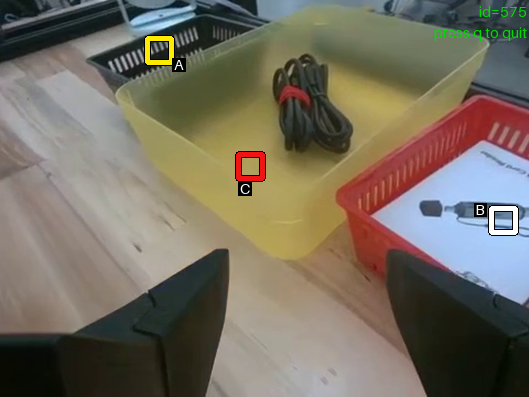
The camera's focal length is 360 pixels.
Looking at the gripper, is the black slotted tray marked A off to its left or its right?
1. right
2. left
2. left

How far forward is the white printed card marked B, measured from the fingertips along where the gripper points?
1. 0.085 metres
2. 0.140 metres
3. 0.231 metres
1. 0.085 metres

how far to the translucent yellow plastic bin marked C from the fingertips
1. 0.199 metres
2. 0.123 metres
1. 0.199 metres

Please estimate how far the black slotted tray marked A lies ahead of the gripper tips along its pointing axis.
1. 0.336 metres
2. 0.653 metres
1. 0.336 metres

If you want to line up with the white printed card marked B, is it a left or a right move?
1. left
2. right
2. right

